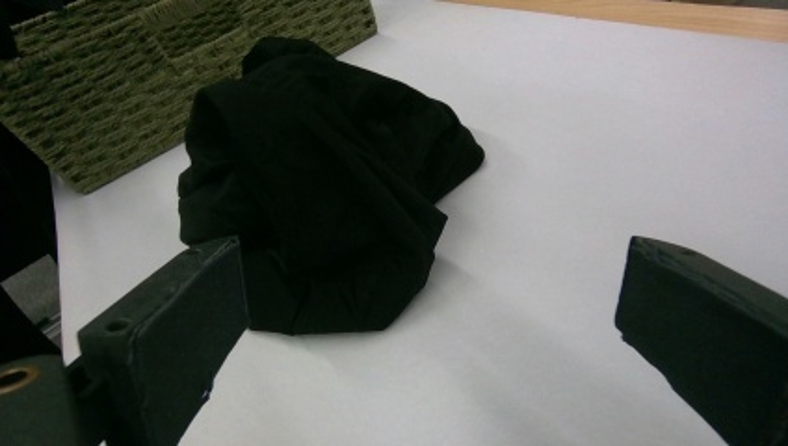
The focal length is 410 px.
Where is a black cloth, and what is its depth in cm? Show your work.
Location: (329, 153)
Opposite edges: (186, 139), (433, 255)
Apparent span = sqrt((433 - 186)**2 + (255 - 139)**2) = 273 px
Real span ~ 13.7 cm
Depth = focal length * real span / apparent span = 410 * 13.7 / 273 = 20.6 cm
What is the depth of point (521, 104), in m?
0.311
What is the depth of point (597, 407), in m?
0.155
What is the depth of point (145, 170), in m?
0.398
